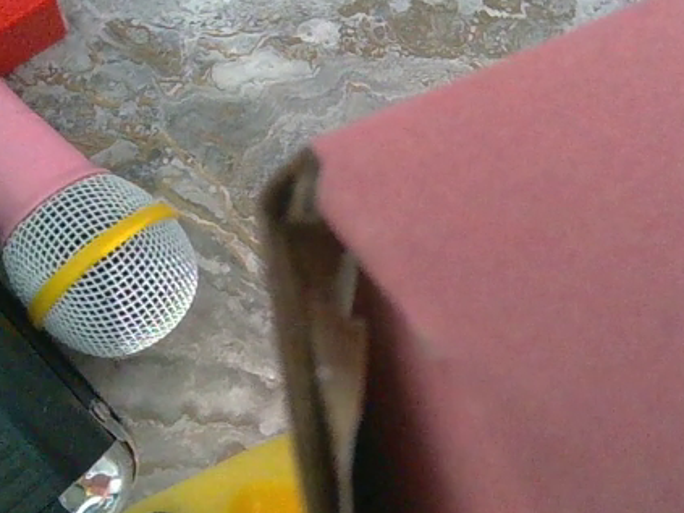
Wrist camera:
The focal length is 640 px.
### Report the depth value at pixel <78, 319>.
7.1in.

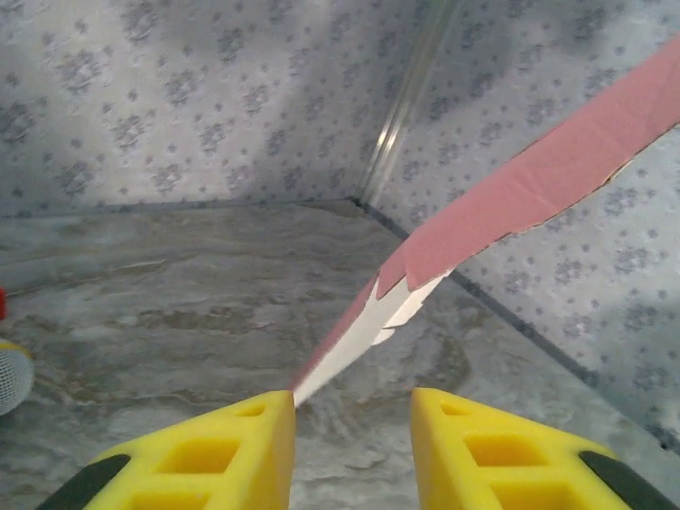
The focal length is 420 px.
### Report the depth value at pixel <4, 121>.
17.1in.

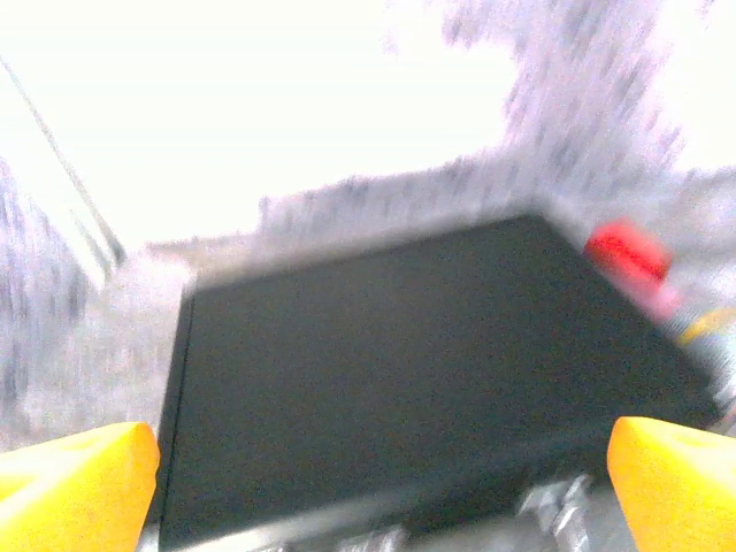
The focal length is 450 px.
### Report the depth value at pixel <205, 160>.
19.3in.

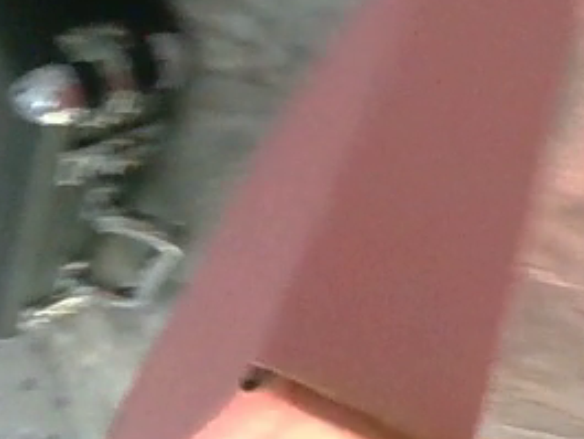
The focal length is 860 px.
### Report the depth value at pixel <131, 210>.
15.8in.

